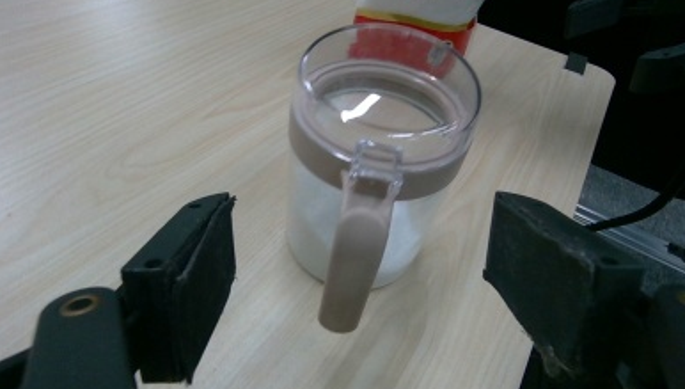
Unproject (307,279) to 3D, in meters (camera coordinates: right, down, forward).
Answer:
(-0.019, 0.047, 0.211)

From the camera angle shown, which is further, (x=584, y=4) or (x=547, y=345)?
(x=584, y=4)

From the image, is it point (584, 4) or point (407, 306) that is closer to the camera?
point (407, 306)

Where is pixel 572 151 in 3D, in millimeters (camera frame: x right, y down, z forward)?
(192, -36, 325)

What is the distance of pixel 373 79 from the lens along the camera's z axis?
187 mm

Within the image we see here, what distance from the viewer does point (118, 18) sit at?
37.1 centimetres

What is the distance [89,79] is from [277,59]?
0.518ft

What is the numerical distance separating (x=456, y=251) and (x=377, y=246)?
122 mm

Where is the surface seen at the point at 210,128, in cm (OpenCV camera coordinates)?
(-9.8, -4.9, 28.2)

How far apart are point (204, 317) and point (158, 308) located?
1.5 centimetres

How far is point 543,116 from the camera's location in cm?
35.5

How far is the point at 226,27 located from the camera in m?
0.389

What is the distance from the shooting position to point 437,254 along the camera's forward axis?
0.769 ft

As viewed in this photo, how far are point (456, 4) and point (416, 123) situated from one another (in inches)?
7.13

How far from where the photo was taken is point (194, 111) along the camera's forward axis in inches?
11.52

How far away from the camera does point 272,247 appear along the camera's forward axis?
22.2 cm

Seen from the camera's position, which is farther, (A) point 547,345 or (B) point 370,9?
(B) point 370,9

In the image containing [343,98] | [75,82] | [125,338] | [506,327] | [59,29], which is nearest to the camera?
[125,338]

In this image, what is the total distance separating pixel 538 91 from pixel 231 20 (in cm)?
32.4

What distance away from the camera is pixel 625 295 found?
0.067 meters

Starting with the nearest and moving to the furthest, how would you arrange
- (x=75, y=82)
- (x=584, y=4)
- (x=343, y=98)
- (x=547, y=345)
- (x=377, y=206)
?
1. (x=547, y=345)
2. (x=377, y=206)
3. (x=343, y=98)
4. (x=584, y=4)
5. (x=75, y=82)

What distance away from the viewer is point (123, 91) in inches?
11.69

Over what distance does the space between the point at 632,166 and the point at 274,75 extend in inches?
44.47
